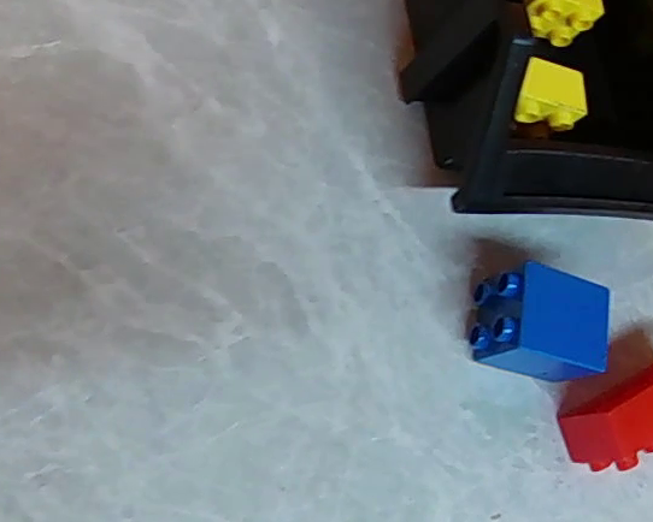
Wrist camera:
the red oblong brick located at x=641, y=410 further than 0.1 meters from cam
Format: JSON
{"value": true}
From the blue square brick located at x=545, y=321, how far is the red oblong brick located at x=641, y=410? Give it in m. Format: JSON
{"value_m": 0.053}
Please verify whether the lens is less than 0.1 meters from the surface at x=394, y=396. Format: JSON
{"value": false}
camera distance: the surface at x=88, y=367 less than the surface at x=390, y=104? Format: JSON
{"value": true}
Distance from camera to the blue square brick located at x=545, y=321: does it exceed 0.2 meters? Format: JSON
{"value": true}
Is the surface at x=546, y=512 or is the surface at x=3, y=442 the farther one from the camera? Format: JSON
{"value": "surface at x=546, y=512"}
